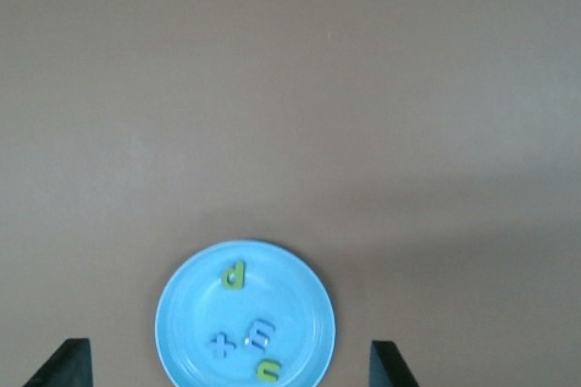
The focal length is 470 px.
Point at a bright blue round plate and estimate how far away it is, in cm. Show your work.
Pixel: (247, 329)
Edges: (155, 330), (335, 330)
Span in pixels = 335 - 155 = 180 px
Physical span: about 20.0 cm
Depth = focal length * physical span / span in pixels = 470 * 20.0 / 180 = 52.2 cm
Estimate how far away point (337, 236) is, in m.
0.545
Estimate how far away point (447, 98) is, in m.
0.540
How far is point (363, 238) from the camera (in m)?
0.544
